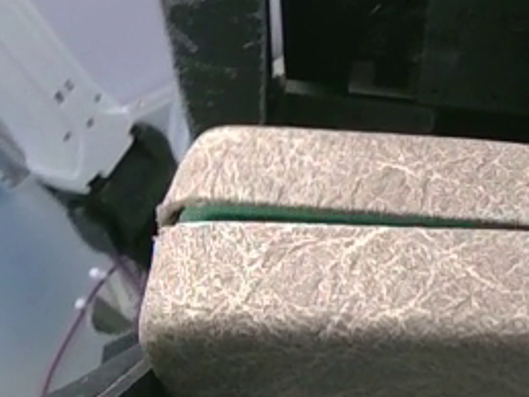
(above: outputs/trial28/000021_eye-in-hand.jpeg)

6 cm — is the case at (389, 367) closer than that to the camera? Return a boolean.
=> False
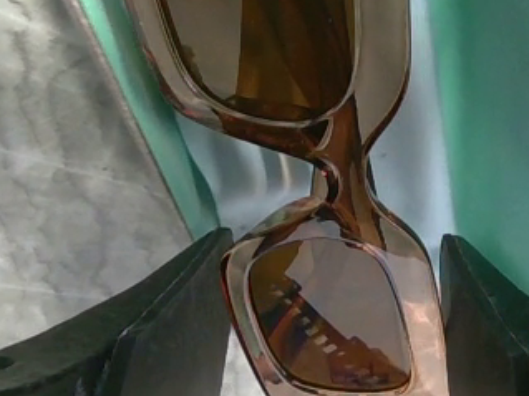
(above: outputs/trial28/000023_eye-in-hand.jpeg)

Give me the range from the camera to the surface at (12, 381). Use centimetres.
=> 6.9 cm.
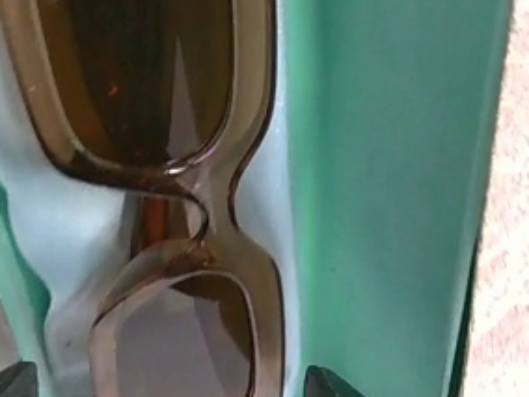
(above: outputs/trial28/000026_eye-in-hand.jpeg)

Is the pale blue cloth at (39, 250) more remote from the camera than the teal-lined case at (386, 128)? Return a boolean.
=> True
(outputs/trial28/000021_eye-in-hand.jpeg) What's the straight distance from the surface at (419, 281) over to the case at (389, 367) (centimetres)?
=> 1.2 cm.
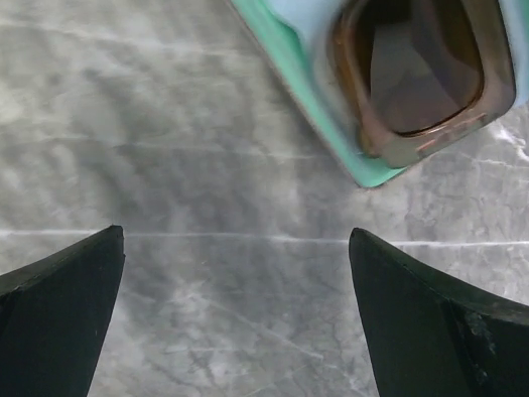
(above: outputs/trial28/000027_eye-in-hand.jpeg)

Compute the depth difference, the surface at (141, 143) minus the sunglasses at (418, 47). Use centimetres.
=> 2.9 cm.
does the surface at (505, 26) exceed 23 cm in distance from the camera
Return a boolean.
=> False
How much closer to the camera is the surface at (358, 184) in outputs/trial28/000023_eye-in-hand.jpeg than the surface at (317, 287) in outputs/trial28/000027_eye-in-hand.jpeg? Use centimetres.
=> 8.3 cm.
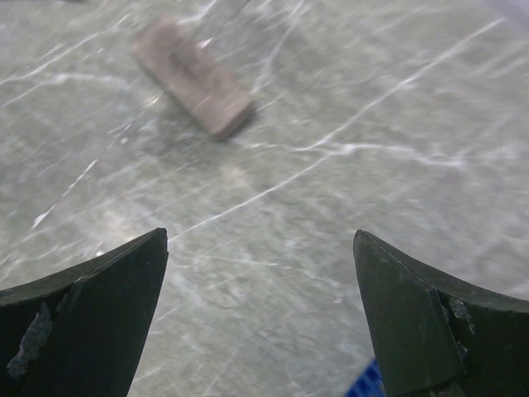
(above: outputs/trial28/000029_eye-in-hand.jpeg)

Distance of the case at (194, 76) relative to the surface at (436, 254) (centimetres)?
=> 36.0 cm.
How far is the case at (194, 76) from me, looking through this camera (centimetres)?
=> 38.3 cm.
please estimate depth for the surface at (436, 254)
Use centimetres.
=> 39.3 cm.
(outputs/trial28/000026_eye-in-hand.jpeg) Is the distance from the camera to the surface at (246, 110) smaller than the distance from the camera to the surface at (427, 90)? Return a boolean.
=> False
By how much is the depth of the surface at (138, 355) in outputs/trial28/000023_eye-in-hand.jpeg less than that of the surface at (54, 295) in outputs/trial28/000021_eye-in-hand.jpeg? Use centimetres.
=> 69.7 cm.
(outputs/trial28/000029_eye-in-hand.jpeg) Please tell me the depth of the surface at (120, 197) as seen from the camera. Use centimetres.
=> 39.9 cm.
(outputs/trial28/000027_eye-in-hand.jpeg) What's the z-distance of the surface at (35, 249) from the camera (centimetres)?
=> 15.4 cm.
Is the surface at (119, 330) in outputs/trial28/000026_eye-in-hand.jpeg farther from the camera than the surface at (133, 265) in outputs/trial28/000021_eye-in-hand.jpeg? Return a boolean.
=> False
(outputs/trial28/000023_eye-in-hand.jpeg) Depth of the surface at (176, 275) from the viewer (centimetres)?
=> 11.6 cm.
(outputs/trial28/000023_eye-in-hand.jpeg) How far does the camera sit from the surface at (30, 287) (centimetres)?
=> 16.7 cm.
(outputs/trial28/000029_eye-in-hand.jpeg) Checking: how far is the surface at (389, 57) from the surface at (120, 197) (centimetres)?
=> 38.7 cm.
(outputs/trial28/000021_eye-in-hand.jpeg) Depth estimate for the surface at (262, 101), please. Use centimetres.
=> 17.6 cm.
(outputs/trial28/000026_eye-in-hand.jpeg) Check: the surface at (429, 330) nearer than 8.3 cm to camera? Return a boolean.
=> False
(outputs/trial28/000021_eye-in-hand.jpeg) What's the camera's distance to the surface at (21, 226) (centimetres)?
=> 90.4 cm.
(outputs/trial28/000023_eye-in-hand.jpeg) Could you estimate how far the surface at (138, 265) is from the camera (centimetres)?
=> 17.6 cm.
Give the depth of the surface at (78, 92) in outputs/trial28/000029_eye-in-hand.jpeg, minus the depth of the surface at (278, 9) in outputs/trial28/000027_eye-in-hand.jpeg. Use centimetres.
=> 29.5 cm.
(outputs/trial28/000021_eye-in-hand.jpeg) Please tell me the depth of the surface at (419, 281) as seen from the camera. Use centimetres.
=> 10.1 cm.
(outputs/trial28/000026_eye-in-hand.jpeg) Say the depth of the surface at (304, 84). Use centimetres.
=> 13.9 cm.
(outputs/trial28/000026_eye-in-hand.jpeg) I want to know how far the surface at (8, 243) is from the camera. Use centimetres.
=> 13.7 cm.
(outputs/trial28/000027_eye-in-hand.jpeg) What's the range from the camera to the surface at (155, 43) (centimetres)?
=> 12.2 cm.
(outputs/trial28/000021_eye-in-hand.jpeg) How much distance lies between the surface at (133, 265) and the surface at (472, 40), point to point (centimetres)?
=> 49.9 cm.
